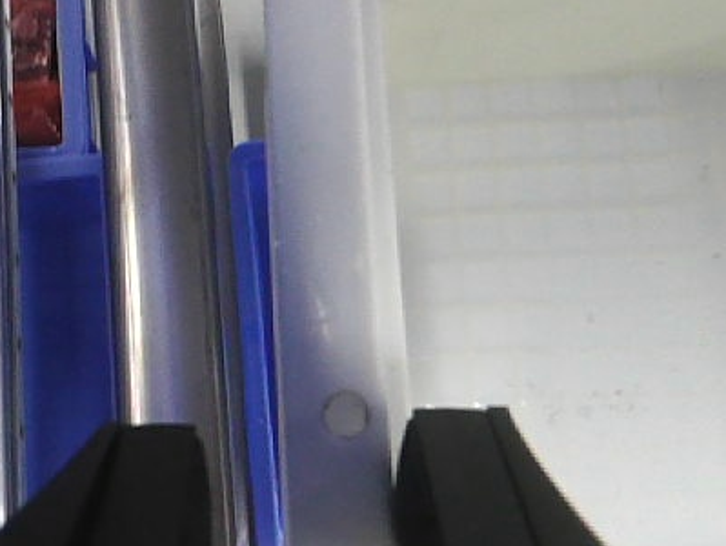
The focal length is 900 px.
nearer the camera? the surface at 184,257 or the surface at 204,505 Answer: surface at 204,505
Between the surface at 137,8 and the surface at 128,539, which is further from where the shot was taken? Answer: surface at 137,8
Is the surface at 279,237 at a shallower depth than the surface at 614,319? Answer: Yep
Give me the direct distance from the surface at 184,257 to the surface at 614,319. Report lengths in centimetres. A rough figure will do. Number only. Answer: 17
Estimate depth: the surface at 372,517. Report lengths in centimetres. A rough figure will do. Number only. Answer: 12
